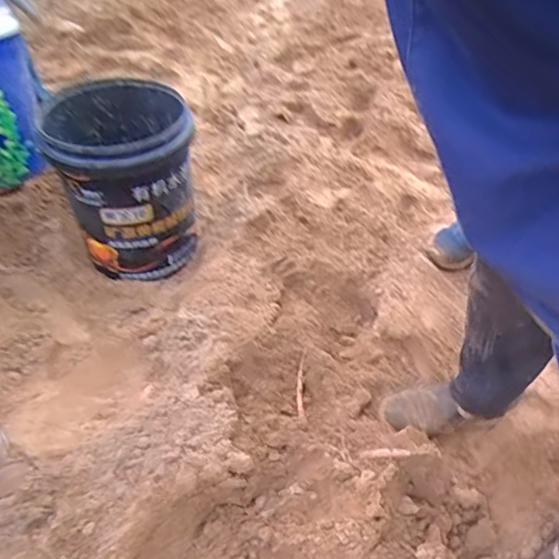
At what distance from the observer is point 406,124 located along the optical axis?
1.740 meters

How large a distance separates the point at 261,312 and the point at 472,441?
45.1 cm

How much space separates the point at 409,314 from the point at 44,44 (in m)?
2.085

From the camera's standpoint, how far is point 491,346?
30.82 inches

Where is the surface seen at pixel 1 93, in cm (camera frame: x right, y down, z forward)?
(-59.0, -39.2, 123.6)

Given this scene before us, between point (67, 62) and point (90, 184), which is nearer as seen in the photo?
point (90, 184)

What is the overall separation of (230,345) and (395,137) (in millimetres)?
1055

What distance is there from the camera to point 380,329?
106.5cm

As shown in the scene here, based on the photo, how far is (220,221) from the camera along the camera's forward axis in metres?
1.301

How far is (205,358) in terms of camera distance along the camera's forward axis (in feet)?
3.067

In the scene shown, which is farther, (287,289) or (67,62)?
(67,62)

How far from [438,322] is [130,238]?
2.146 feet

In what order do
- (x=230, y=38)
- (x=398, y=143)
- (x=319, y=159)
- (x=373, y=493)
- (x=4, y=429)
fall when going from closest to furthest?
(x=373, y=493) < (x=4, y=429) < (x=319, y=159) < (x=398, y=143) < (x=230, y=38)

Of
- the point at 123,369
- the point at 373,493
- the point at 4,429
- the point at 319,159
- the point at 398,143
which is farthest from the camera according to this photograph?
the point at 398,143

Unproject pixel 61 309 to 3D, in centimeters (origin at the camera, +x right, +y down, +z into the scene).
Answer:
(-44.3, 6.3, 113.5)

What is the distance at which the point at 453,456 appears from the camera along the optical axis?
90.3 centimetres

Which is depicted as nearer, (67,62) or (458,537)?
(458,537)

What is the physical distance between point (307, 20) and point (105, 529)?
2.247 m

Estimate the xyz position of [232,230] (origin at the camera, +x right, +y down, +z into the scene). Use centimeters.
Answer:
(-10.0, -10.4, 120.4)

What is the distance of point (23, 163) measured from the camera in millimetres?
1314

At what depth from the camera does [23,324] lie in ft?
3.567

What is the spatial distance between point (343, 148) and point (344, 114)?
0.218 metres

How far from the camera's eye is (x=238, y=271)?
112.0 centimetres
